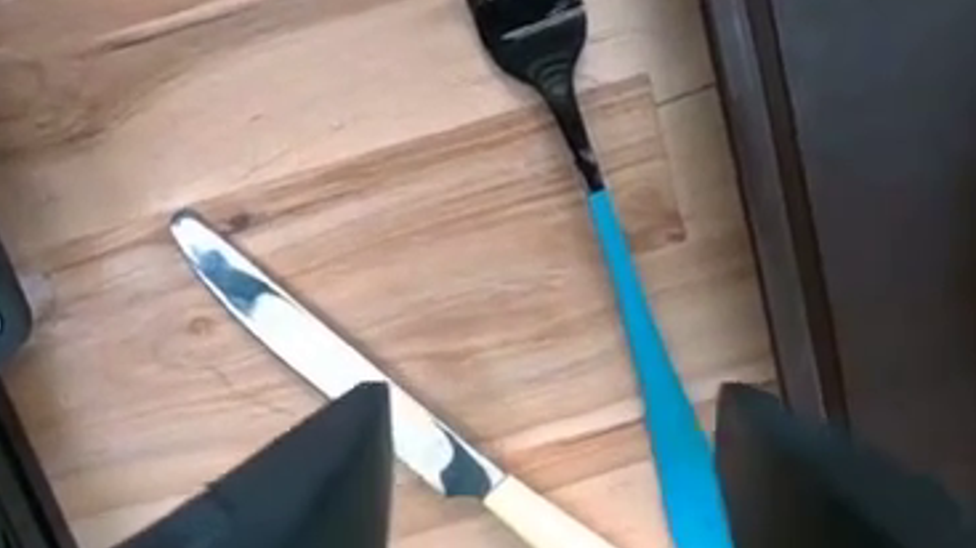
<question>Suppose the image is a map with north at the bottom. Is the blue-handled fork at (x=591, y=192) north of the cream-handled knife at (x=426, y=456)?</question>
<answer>no</answer>
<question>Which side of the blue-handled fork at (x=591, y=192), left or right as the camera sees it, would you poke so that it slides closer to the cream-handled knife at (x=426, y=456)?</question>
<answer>right</answer>
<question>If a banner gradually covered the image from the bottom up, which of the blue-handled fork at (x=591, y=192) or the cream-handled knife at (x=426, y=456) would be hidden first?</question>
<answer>the cream-handled knife</answer>
